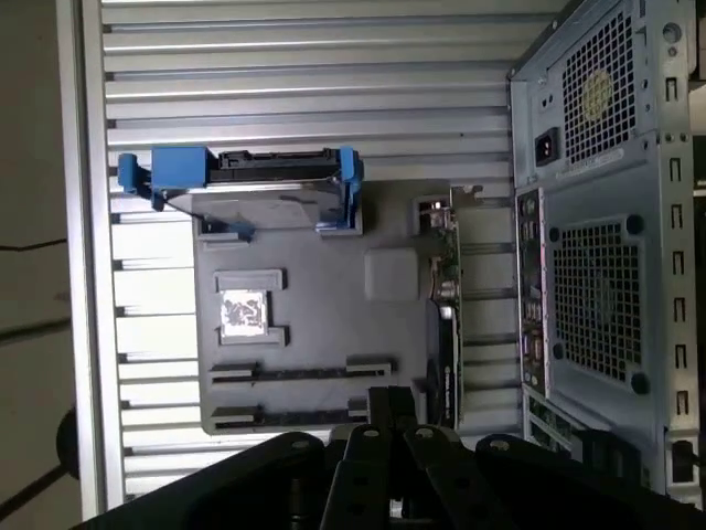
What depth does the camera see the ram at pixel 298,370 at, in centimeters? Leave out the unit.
36
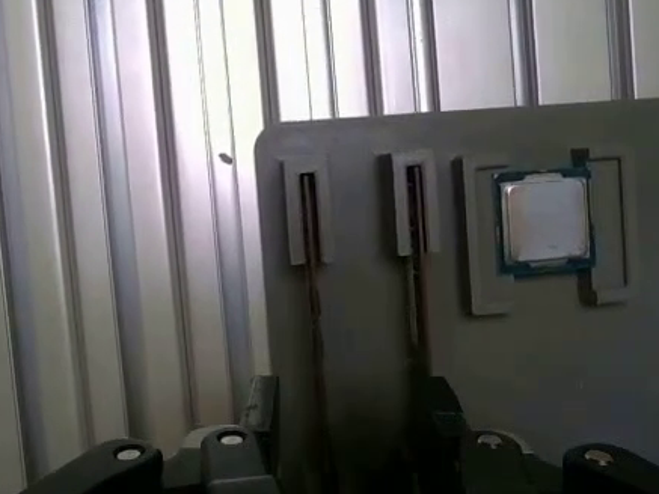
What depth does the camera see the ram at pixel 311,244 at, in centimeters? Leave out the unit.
21
